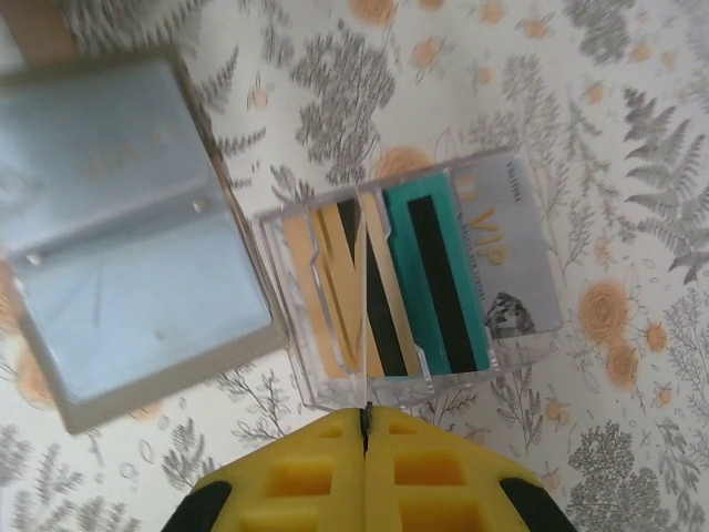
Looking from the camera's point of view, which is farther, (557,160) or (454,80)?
(557,160)

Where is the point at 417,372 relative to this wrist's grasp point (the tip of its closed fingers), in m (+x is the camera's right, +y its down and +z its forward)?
(0.026, 0.013, 0.103)

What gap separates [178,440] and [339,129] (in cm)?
17.9

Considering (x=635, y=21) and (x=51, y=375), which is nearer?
(x=51, y=375)

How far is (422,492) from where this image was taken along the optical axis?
61mm

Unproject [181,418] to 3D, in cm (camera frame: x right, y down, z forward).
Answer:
(-8.6, 7.4, 20.9)

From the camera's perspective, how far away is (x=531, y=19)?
0.281 meters

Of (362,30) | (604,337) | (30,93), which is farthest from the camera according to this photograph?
(604,337)

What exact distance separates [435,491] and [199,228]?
0.173 meters

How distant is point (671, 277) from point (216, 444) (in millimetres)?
336

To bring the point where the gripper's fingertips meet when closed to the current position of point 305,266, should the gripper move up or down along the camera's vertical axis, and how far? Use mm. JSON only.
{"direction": "up", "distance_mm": 35}

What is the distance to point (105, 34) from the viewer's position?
19.9 centimetres

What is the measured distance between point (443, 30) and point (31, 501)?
32.1cm

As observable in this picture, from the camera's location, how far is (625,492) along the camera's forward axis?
1.002ft

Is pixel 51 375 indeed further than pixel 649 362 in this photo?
No

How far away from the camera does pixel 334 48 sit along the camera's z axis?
23.6 cm

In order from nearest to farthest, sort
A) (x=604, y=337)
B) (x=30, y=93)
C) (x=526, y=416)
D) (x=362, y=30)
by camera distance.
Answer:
(x=30, y=93) < (x=362, y=30) < (x=526, y=416) < (x=604, y=337)

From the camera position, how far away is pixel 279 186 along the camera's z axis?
0.226 meters

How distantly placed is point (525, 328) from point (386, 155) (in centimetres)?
11.9

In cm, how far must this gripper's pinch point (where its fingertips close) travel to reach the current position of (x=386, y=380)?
11.6

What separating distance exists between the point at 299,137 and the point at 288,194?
0.031 meters

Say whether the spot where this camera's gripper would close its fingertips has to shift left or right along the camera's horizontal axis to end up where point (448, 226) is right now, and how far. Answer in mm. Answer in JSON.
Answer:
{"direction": "right", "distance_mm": 39}

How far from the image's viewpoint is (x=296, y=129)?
229 mm

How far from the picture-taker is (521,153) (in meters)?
0.278

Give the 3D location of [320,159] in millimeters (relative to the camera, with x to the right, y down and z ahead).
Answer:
(-20, -57, 233)

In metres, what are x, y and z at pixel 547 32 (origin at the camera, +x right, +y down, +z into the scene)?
(0.127, -0.155, 0.285)

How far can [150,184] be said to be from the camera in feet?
0.642
